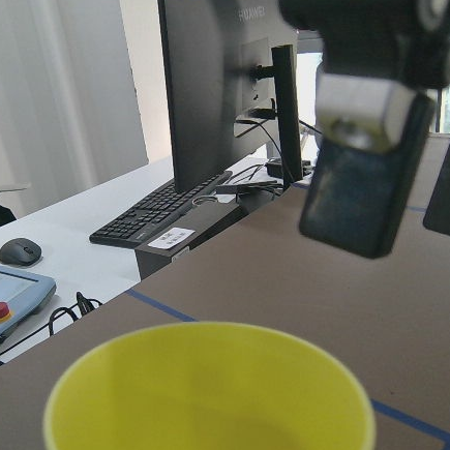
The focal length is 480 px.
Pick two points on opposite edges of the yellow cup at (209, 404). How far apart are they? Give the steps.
Actual span ≈ 7.2 cm
Opposite edges: (47, 404), (370, 404)
Span in the image = 370 - 47 = 323 px
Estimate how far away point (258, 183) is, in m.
1.04
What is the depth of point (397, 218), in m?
0.13
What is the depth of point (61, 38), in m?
2.10
